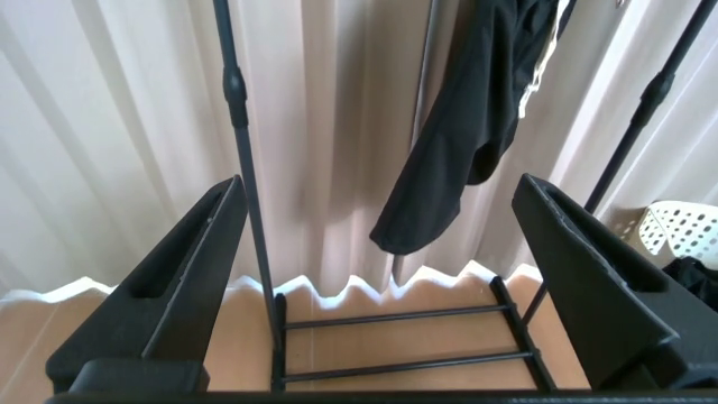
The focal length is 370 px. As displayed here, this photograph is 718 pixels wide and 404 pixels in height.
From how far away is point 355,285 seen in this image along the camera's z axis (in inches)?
51.78

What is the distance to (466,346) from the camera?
45.37 inches

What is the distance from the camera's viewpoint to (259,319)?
121.6 cm

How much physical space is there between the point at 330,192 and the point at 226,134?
296 mm

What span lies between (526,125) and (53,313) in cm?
158.5

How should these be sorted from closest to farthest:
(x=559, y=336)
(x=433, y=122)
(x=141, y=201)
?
(x=433, y=122)
(x=141, y=201)
(x=559, y=336)

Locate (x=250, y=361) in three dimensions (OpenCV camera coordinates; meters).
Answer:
(-0.314, 0.476, 1.099)

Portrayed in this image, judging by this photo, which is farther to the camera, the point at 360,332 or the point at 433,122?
the point at 360,332

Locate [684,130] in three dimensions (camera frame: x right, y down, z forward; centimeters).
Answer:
(89.6, -19.8, 98.7)

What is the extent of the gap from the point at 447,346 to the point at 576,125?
0.736 meters

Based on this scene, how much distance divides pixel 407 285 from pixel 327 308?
0.993 feet

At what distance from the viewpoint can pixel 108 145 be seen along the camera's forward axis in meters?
0.884

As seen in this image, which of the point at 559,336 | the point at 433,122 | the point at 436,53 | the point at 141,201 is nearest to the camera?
the point at 433,122

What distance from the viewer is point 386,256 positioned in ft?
3.713

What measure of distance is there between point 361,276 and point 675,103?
3.361ft

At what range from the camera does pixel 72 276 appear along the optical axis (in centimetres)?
119.4

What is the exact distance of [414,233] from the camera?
0.538 meters

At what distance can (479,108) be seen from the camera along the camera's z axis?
1.431 ft

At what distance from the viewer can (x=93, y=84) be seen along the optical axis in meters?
0.782

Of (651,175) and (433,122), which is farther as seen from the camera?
(651,175)

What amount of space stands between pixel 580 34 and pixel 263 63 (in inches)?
27.24

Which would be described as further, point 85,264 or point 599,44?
point 85,264

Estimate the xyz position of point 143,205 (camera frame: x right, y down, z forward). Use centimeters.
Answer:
(-59.1, 0.7, 101.9)
